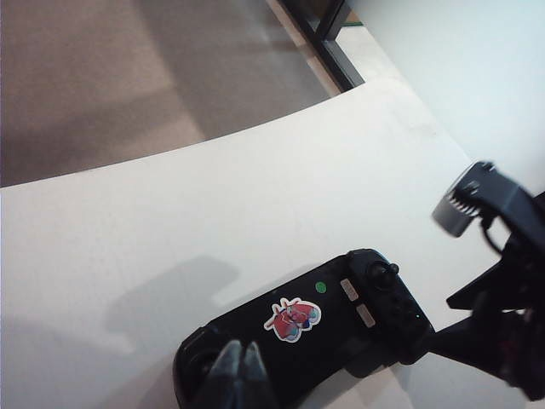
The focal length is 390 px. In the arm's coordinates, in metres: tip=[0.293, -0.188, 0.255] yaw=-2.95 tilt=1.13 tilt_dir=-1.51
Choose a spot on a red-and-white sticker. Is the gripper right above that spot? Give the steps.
Red-and-white sticker: at (294, 318)
Spot straight below the gripper: below the picture
Offset right in the picture ~ 0.079 m
Offset up in the picture ~ 0.081 m
Picture right, in the arm's axes = (cos(yaw), sin(yaw)) = (cos(-2.95), sin(-2.95)) = (-0.982, -0.190)
Picture up, in the arm's axes = (-sin(yaw), cos(yaw)) = (0.190, -0.982)
Move = offset right * picture right + offset up * picture up = 0.079 * (-0.982, -0.190) + 0.081 * (0.190, -0.982) = (-0.062, -0.095) m
Goal = tip + move = (0.293, -0.188) + (-0.062, -0.095) = (0.231, -0.283) m
Distance to move = sqrt((-0.062)**2 + (-0.095)**2) = 0.113 m
Lined up (within 0.02 m)? 0.113 >= 0.02, so no
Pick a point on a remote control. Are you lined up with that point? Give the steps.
Remote control: at (306, 342)
Spot straight below the gripper: below the picture
Offset right in the picture ~ 0.090 m
Offset up in the picture ~ 0.064 m
Picture right, in the arm's axes = (cos(yaw), sin(yaw)) = (cos(-2.95), sin(-2.95)) = (-0.982, -0.190)
Picture up, in the arm's axes = (-sin(yaw), cos(yaw)) = (0.190, -0.982)
Move = offset right * picture right + offset up * picture up = 0.090 * (-0.982, -0.190) + 0.064 * (0.190, -0.982) = (-0.076, -0.080) m
Goal = tip + move = (0.293, -0.188) + (-0.076, -0.080) = (0.217, -0.268) m
Distance to move = sqrt((-0.076)**2 + (-0.080)**2) = 0.110 m
Lined up (within 0.02 m)? 0.110 >= 0.02, so no
